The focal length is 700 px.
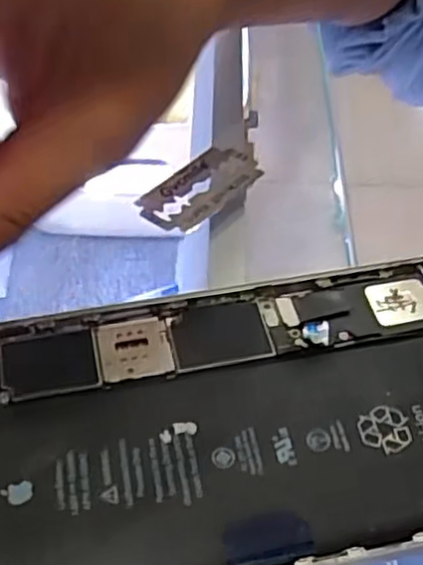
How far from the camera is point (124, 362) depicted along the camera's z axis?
166mm

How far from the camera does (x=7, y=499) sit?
140 mm

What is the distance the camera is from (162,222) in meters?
0.207

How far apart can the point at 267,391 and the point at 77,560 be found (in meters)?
0.056

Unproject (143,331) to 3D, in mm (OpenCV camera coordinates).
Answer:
(-17, 13, 172)

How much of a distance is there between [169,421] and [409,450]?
0.053 meters

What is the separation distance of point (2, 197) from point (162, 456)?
2.45 inches

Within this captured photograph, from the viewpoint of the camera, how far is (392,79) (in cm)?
34.8

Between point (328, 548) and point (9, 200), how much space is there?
0.095m

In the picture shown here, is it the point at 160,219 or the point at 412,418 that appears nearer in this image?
the point at 412,418

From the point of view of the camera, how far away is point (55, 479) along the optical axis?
143 mm

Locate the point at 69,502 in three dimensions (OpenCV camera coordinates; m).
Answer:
(-0.029, 0.046, 0.139)

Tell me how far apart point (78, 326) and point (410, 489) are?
0.088 m

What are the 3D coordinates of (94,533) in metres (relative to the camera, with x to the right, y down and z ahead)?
(-0.024, 0.050, 0.134)

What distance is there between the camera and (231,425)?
0.500ft

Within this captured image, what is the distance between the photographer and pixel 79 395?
0.519 feet

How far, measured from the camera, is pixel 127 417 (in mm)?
154

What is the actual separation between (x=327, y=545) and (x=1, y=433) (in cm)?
7.4

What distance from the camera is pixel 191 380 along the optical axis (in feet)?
0.526

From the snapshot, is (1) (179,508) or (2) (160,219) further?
(2) (160,219)
